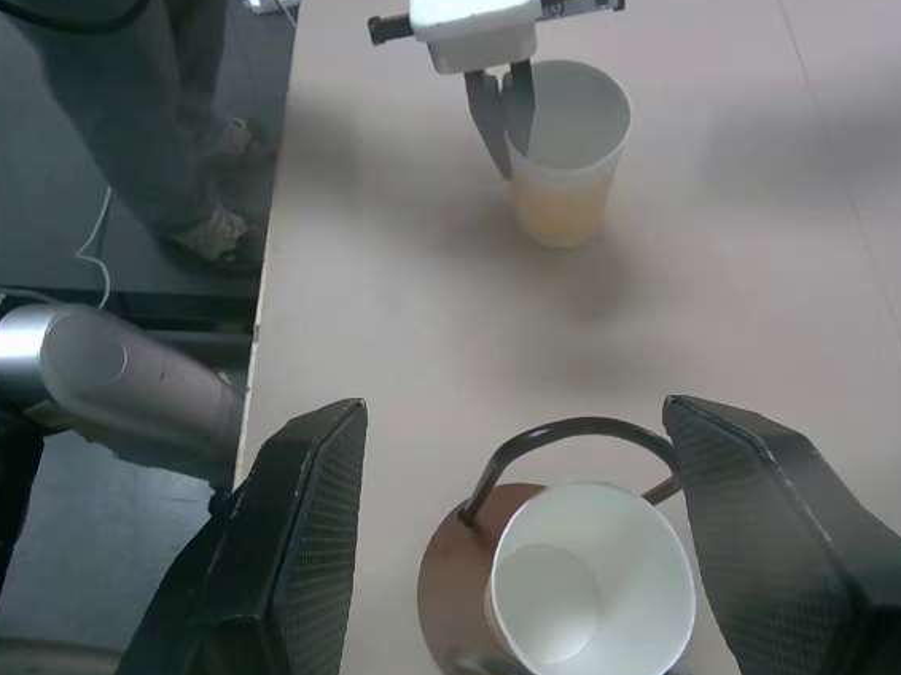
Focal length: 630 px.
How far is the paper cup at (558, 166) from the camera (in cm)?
34.1
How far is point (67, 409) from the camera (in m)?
0.390
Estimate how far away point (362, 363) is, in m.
0.349
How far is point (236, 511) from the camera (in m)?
0.069
